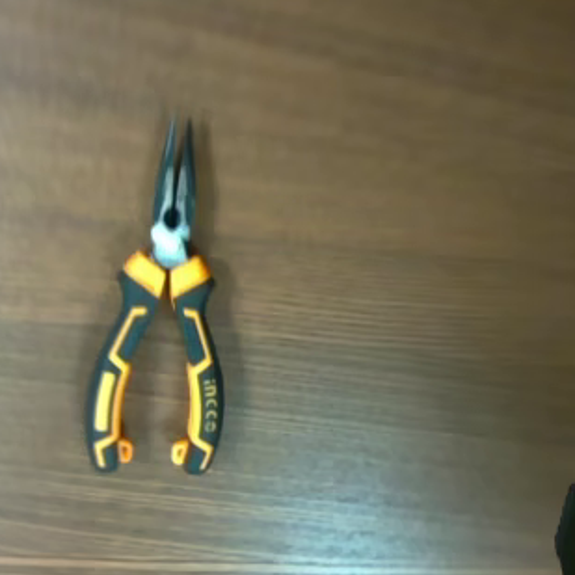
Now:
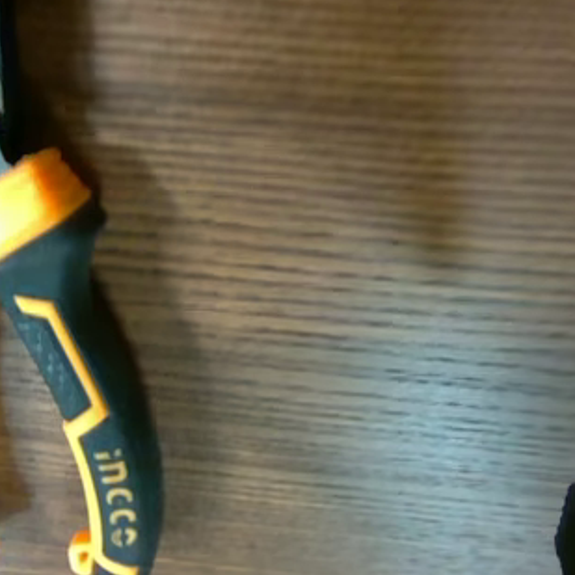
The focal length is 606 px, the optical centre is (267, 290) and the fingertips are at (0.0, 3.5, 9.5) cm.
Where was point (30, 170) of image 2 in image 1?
[195, 261]
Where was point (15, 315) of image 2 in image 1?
[181, 317]
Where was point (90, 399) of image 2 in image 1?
[205, 355]
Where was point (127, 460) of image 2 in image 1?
[217, 386]
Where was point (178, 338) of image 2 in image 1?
[233, 342]
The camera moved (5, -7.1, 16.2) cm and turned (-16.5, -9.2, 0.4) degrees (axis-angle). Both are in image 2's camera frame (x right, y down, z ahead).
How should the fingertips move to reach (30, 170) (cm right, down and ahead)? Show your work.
Same point in image 1: (195, 261)
Lens distortion: small
Corrected for the turn = (195, 261) rotated by (16.5, 9.2, -0.4) degrees = (291, 79)
Parallax in x = 291 − 30 = 261 px
Pixels from centre = 291 − 267 = 24 px
Depth = (focal length × move right − pixels from centre × move ahead) / parallax = (606 × 5 − 24 × 16.2) / 261 = (3030 − 388.8) / 261 = 2641.2 / 261 = 10.1 cm
Right of the camera = (x − centre x) × depth / focal length = (30 − 267) × 10.1 / 606 = -3.9 cm
Down from the camera = (y − centre y) × depth / focal length = (170 − 290) × 10.1 / 606 = -2.0 cm
From the fingertips = (right, down, depth) − fingertips = (-3.9, -2.0, 10.1) − (0.0, 3.5, 9.5) = (-3.9, -5.5, 0.6) cm
Between the fingers? no
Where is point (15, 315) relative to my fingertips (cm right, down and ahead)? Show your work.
Same point in image 1: (181, 317)
Lens distortion: small
Corrected for the turn = (181, 317) rotated by (16.5, 9.2, -0.4) degrees = (278, 140)
Parallax in x = 278 − 15 = 263 px
Pixels from centre = 278 − 267 = 11 px
Depth = (focal length × move right − pixels from centre × move ahead) / parallax = (606 × 5 − 11 × 16.2) / 263 = (3030 − 178.2) / 263 = 2851.8 / 263 = 10.8 cm
Right of the camera = (x − centre x) × depth / focal length = (15 − 267) × 10.8 / 606 = -4.5 cm
Down from the camera = (y − centre y) × depth / focal length = (315 − 290) × 10.8 / 606 = 0.4 cm
From the fingertips = (right, down, depth) − fingertips = (-4.5, 0.4, 10.8) − (0.0, 3.5, 9.5) = (-4.5, -3.1, 1.3) cm
Between the fingers? no
